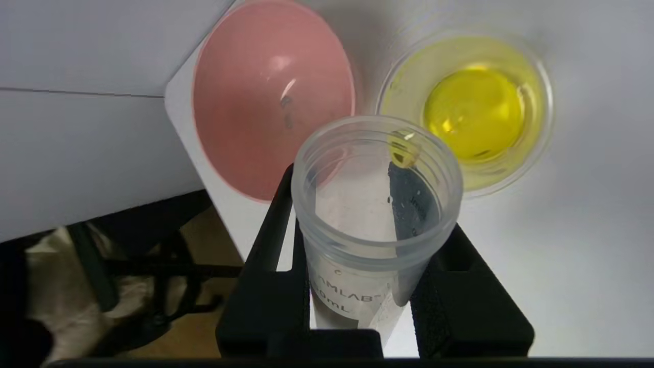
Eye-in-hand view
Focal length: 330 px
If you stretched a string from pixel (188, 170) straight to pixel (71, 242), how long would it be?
They're about 31.5 centimeters apart.
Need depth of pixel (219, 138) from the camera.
Close to 29.1 centimeters.
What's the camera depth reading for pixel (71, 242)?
Roughly 72.2 centimeters.
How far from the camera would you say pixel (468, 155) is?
The camera is 25.4 centimeters from pixel (468, 155).
